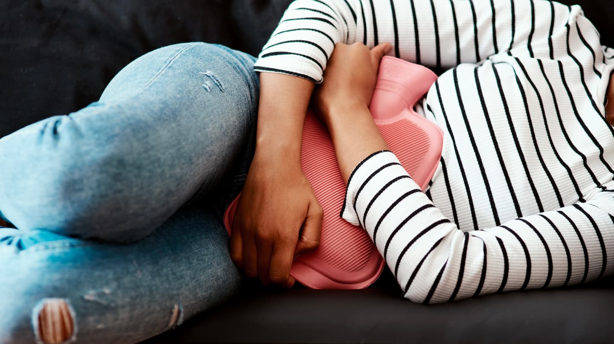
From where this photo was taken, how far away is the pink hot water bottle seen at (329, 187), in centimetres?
~69.5 cm
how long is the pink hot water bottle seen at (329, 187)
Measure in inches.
~12.2 in
